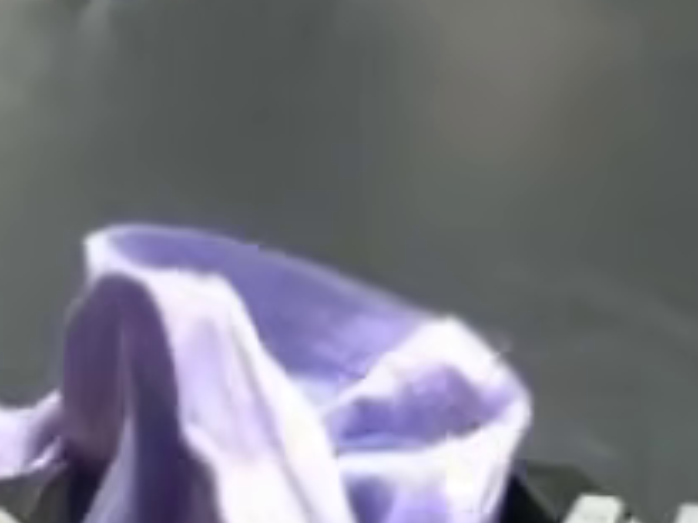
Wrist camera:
Between the spot at pixel (159, 306) and the spot at pixel (672, 340), the one that comes first in depth is the spot at pixel (159, 306).
Between the spot at pixel (350, 226) and the spot at pixel (625, 447), the one that comes first in depth is the spot at pixel (625, 447).
The spot at pixel (555, 139) lies at roughly 55.7 cm from the camera.
From the viewpoint of this photo, the spot at pixel (25, 25) is 55.9 cm away.
The spot at pixel (350, 226) and the spot at pixel (541, 152) sit about 13.2 cm from each other.
